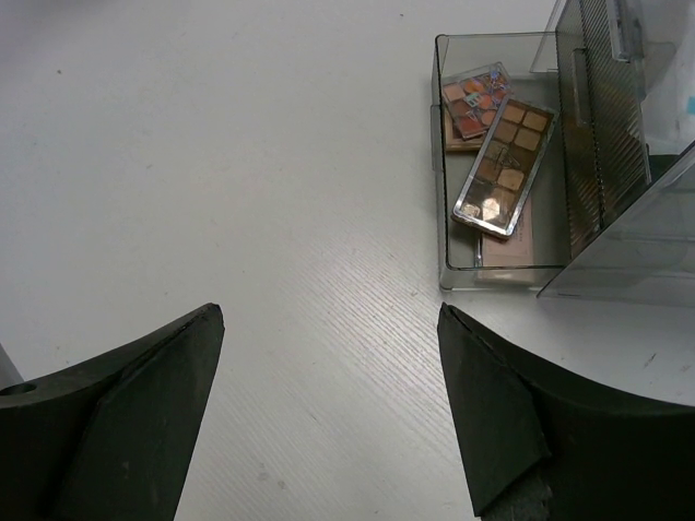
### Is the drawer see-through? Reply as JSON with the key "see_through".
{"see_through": true}

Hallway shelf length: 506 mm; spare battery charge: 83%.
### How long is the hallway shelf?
The hallway shelf is 506 mm long.

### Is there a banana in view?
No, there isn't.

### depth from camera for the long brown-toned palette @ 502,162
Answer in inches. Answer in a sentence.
Its depth is about 14.3 inches.

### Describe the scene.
A pale, worn surface fills most of the view, with two dark gripper fingers reaching in from the bottom corners. At the upper right, a clear plastic drawer holds several makeup palettes, next to more clear plastic parts.

